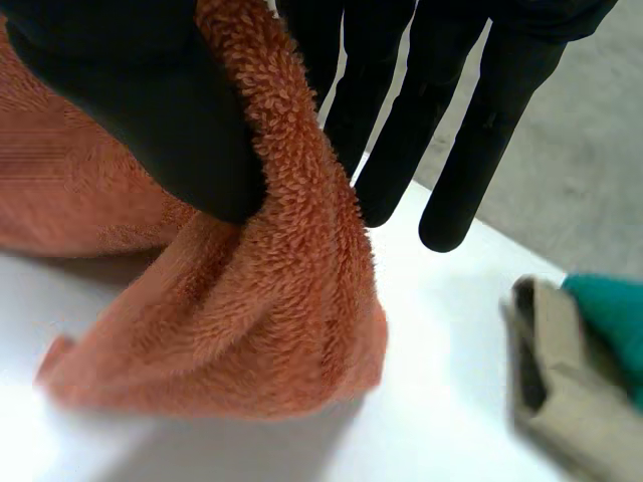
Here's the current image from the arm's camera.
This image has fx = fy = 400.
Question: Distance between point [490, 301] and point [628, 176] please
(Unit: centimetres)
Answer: 32.5

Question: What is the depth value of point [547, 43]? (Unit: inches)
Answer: 4.2

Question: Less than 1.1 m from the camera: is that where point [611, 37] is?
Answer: yes

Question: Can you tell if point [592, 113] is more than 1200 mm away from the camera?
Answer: no

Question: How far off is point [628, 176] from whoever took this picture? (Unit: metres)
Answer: 0.539

